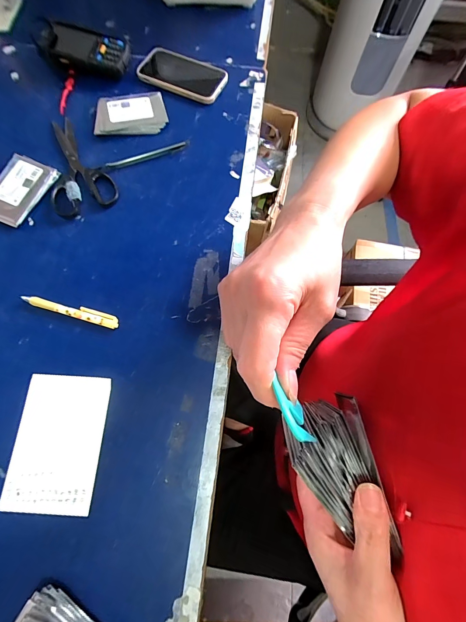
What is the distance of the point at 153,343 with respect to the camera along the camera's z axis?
384 mm

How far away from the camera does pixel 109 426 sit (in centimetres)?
35.8

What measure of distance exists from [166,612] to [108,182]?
53.8cm

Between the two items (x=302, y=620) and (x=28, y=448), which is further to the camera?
(x=302, y=620)

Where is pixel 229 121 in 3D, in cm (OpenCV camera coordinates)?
(-0.6, -32.5, 51.1)

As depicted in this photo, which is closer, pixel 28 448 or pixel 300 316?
pixel 300 316

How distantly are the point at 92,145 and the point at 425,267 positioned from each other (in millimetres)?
517

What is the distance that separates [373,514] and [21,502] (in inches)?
14.12

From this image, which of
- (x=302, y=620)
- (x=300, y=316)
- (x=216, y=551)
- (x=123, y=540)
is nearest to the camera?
(x=300, y=316)

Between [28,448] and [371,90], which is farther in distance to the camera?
[371,90]

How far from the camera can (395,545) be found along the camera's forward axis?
0.20 metres

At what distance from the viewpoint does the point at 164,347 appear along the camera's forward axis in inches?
15.08

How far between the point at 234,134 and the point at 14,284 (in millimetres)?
406

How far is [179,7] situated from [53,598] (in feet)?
3.24

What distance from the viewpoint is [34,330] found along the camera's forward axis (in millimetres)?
391

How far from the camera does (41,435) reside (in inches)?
13.90

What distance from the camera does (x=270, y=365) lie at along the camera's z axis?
0.16 metres

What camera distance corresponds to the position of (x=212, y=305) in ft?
1.32

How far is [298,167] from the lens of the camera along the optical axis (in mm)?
1486

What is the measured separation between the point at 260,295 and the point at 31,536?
1.225ft

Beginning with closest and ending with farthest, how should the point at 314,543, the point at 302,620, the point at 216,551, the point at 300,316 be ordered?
1. the point at 300,316
2. the point at 314,543
3. the point at 302,620
4. the point at 216,551

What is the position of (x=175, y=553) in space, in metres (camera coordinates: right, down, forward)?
(-0.061, 0.257, 0.316)

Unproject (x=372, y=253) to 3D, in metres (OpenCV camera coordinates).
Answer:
(0.499, -0.207, 1.064)
